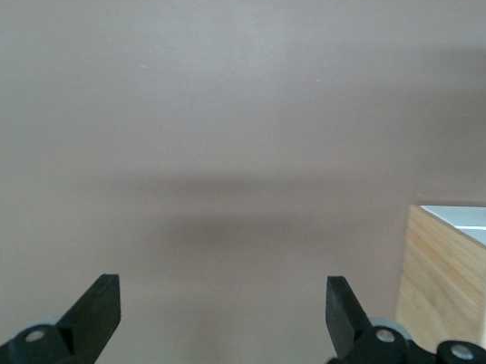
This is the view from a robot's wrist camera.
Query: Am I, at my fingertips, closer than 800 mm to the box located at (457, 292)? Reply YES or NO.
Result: YES.
